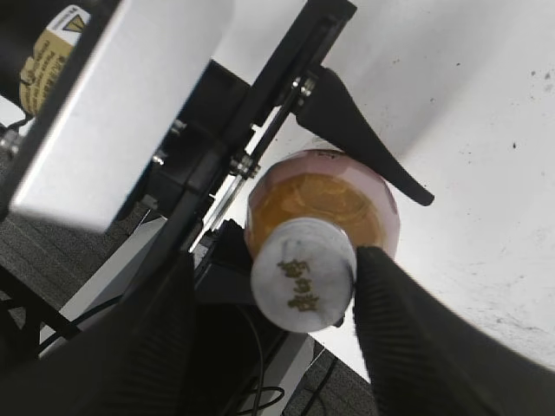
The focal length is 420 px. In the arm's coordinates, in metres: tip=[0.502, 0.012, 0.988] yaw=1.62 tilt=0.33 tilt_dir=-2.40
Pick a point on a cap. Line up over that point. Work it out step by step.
Cap: at (303, 274)
Spot straight below the gripper: (276, 279)
Error right in the image ≈ 0.008 m
Error up in the image ≈ 0.002 m
Image right, in the arm's axes = (cos(yaw), sin(yaw)) = (cos(1.62), sin(1.62)) = (-0.049, 0.999)
Image up, in the arm's axes = (-sin(yaw), cos(yaw)) = (-0.999, -0.049)
Move = error right × image right + error up × image up = 0.008 × (-0.049, 0.999) + 0.002 × (-0.999, -0.049) = (-0.002, 0.008) m
New position = tip + move = (0.502, 0.012) + (-0.002, 0.008) = (0.500, 0.020) m
Distance to move = √((-0.002)² + 0.008²) = 0.008 m
Lined up before moving (within 0.02 m)? 0.008 < 0.02, so yes
